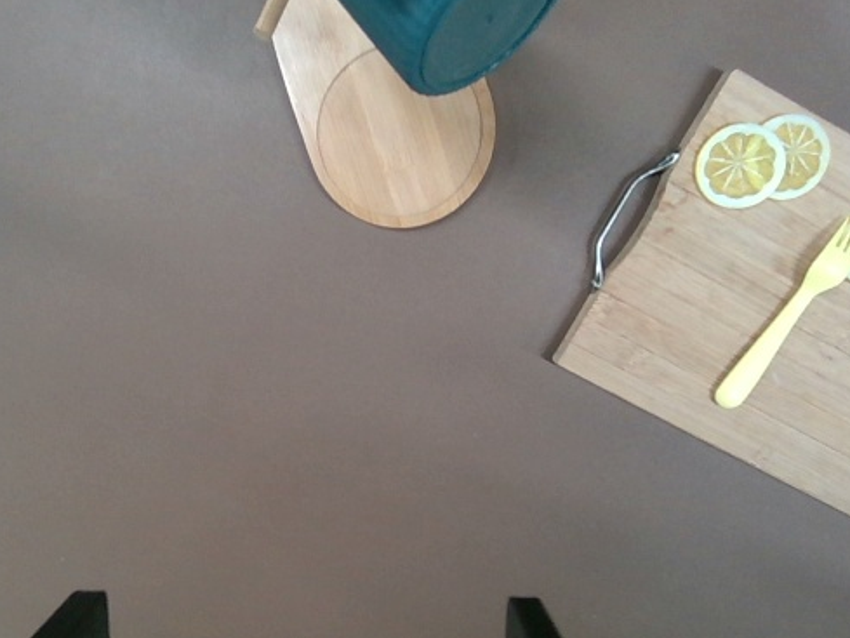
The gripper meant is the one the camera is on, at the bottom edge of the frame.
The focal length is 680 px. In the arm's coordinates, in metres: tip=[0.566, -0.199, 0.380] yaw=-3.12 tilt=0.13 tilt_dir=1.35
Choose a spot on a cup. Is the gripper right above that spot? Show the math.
Cup: pixel (442, 7)
Where the gripper would land: (353, 353)
Offset right in the picture ≈ 0.042 m
Offset up in the picture ≈ 0.169 m
Picture right, in the arm's axes = (cos(yaw), sin(yaw)) = (cos(-3.12), sin(-3.12)) = (-1.000, -0.022)
Picture up, in the arm's axes = (-sin(yaw), cos(yaw)) = (0.022, -1.000)
Move = offset right × picture right + offset up × picture up = 0.042 × (-1.000, -0.022) + 0.169 × (0.022, -1.000) = (-0.038, -0.170) m
New position = tip + move = (0.566, -0.199) + (-0.038, -0.170) = (0.528, -0.369) m
Length of the move = √((-0.038)² + (-0.170)²) = 0.174 m
Lined up (within 0.02 m)? 0.174 ≥ 0.02, so no
